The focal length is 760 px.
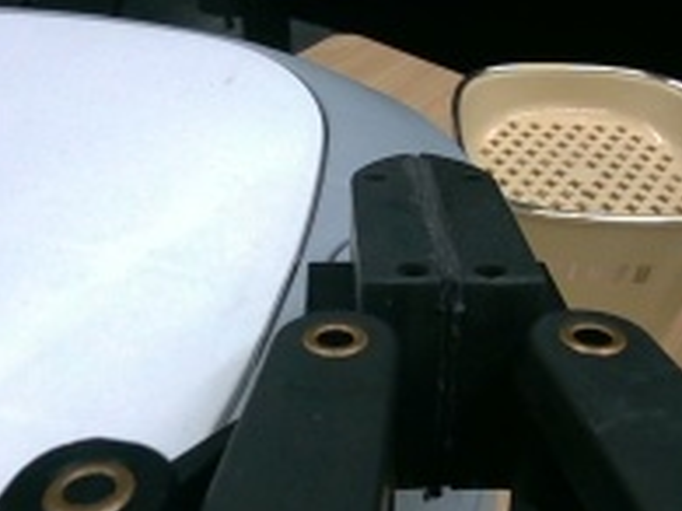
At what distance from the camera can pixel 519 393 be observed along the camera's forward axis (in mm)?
80

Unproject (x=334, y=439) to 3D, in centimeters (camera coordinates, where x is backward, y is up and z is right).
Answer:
(-6.3, -1.5, -0.1)

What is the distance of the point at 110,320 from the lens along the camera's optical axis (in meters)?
0.12

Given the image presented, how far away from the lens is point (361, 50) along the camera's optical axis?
72.3cm

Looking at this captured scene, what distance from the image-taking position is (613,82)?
431 millimetres

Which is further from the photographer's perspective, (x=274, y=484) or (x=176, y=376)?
(x=176, y=376)

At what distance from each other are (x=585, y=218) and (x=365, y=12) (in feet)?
4.47

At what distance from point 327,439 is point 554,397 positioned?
0.074ft

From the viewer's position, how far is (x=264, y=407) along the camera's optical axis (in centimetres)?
6.7

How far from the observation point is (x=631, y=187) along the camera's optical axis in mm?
390

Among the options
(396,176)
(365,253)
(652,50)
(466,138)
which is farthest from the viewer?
(652,50)

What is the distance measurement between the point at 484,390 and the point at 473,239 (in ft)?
0.06

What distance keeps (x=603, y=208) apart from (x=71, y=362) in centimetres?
32.0

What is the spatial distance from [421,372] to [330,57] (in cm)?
65.5

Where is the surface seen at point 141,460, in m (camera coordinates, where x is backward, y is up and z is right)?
(-0.063, -0.017, -0.016)

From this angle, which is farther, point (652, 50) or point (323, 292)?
point (652, 50)

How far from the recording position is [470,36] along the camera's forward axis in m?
1.43

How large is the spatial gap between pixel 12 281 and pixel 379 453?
8.7 centimetres

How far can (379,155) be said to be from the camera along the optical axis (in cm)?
15.7

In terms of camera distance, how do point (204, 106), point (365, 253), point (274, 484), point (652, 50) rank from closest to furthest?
point (274, 484)
point (365, 253)
point (204, 106)
point (652, 50)

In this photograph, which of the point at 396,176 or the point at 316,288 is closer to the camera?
the point at 316,288

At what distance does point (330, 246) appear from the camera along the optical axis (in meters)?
0.13

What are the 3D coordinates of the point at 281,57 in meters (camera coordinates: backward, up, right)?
(-0.186, 0.048, -0.014)
